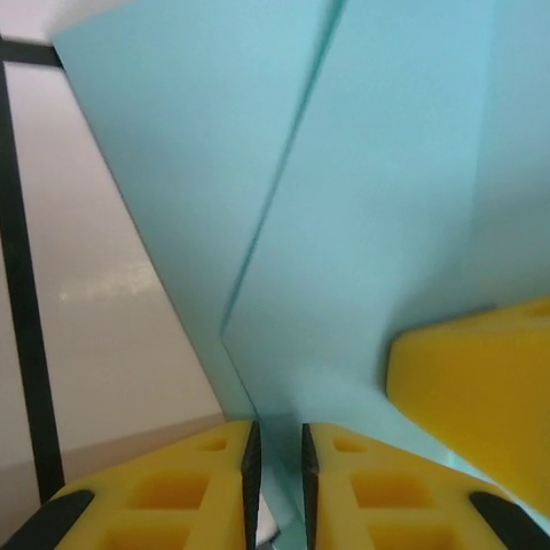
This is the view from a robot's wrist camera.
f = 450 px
Q1. How far ahead along the tool axis is the light-turquoise paper at (449, 177) from the TCP? No need to be exact. Reply in plain English.
A1. Looks like 7 cm.

Q2. In the left-right direction, how far is the light-turquoise paper at (449, 177) from the fingers? No need to be exact. Reply in plain English.
A2. It comes to 5 cm right.

Q3. Based on the hand-eye camera, up or down to aim at the light-turquoise paper at (449, 177)? Reply in plain English.
A3. Should be up.

